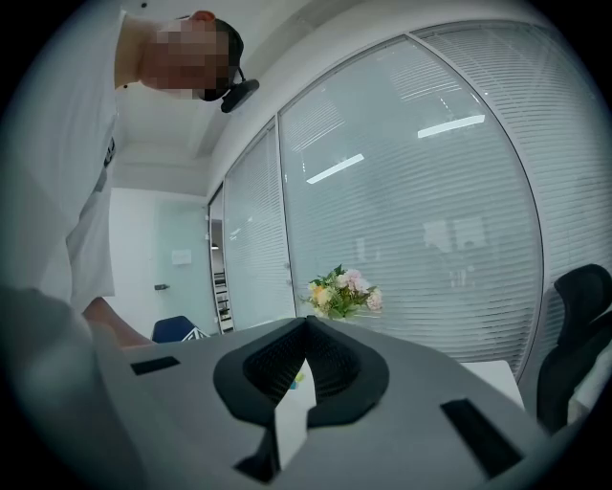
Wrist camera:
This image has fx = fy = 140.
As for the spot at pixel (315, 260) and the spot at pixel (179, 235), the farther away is the spot at pixel (179, 235).
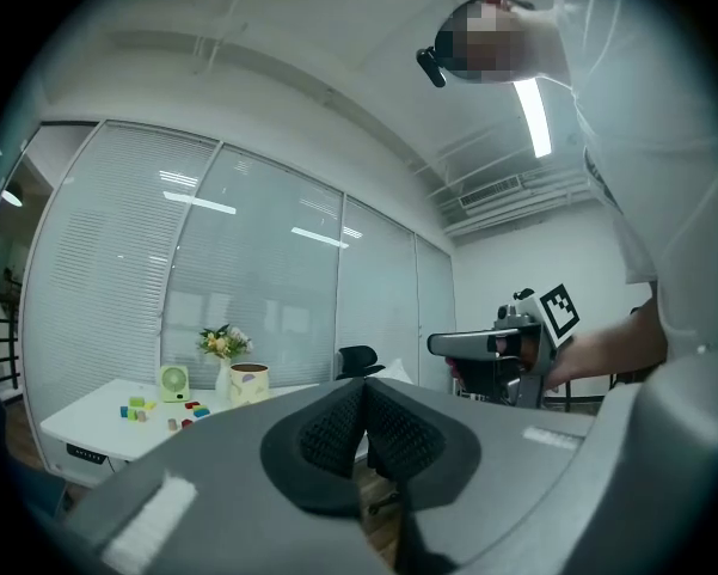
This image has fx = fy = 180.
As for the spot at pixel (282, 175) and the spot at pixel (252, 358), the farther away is the spot at pixel (282, 175).
